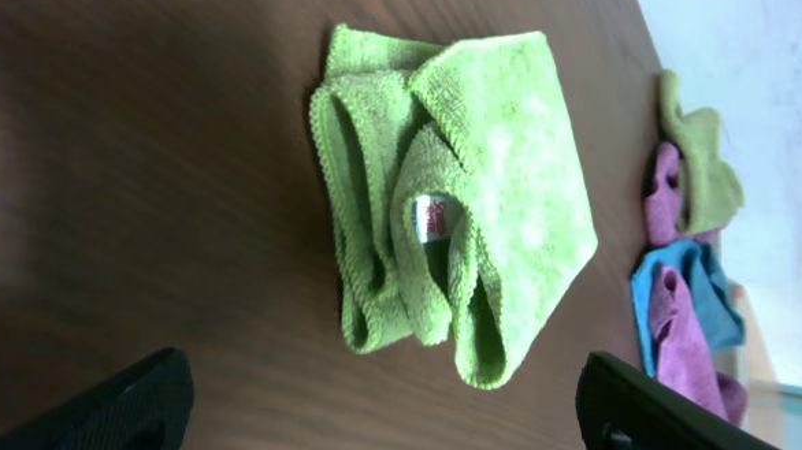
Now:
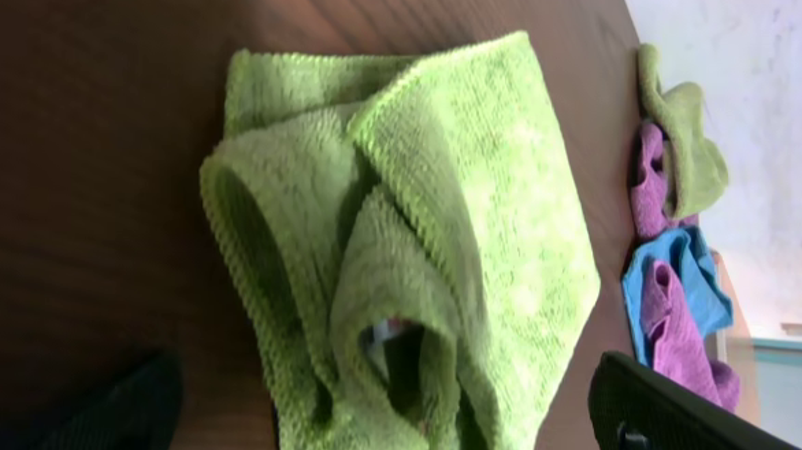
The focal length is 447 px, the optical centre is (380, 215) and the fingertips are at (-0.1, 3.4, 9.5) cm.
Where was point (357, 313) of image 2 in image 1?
[413, 188]
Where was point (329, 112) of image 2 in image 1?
[395, 72]
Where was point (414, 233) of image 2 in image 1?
[452, 150]
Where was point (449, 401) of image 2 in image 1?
[469, 277]
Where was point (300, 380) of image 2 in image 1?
[363, 257]
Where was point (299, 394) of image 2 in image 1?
[361, 266]
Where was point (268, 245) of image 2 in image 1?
[353, 154]
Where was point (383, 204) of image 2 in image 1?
[431, 133]
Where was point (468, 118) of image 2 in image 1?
[494, 88]
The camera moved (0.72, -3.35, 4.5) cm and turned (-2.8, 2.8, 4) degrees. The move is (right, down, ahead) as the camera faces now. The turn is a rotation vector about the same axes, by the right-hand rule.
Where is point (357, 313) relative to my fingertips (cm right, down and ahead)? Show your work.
Match in image 1: (413, 188)
Lens distortion: small
Corrected for the turn = (413, 188) rotated by (2.8, -2.8, -4) degrees = (388, 165)
Shift in y = 165 - 313 = -148 px
Pixels from centre = 165 - 215 = -50 px
Depth = (focal length * move down - pixels from centre * move ahead) / shift = (447 * (-3.35) - (-50) * 4.5) / (-148) = (-1497.45 - (-225)) / (-148) = -1272.45 / (-148) = 8.6 cm
Right of the camera = (x - centre x) * depth / focal length = (357 - 380) * 8.6 / 447 = -0.4 cm
Down from the camera = (y - centre y) * depth / focal length = (313 - 215) * 8.6 / 447 = 1.9 cm
From the fingertips = (right, down, depth) - fingertips = (-0.4, 1.9, 8.6) - (-0.1, 3.4, 9.5) = (-0.3, -1.5, -0.9) cm
Between the fingers? maybe
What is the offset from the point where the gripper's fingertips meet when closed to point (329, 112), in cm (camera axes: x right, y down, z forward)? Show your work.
Match in image 1: (395, 72)
Lens distortion: small
Corrected for the turn = (395, 72) rotated by (2.8, -2.8, -4) degrees = (362, 48)
Shift in y = 48 - 112 = -64 px
Pixels from centre = 48 - 215 = -167 px
Depth = (focal length * move down - pixels from centre * move ahead) / shift = (447 * (-3.35) - (-167) * 4.5) / (-64) = (-1497.45 - (-751.5)) / (-64) = -745.95 / (-64) = 11.7 cm
Right of the camera = (x - centre x) * depth / focal length = (329 - 380) * 11.7 / 447 = -1.3 cm
Down from the camera = (y - centre y) * depth / focal length = (112 - 215) * 11.7 / 447 = -2.7 cm
From the fingertips = (right, down, depth) - fingertips = (-1.3, -2.7, 11.7) - (-0.1, 3.4, 9.5) = (-1.2, -6.1, 2.2) cm
Between the fingers? no
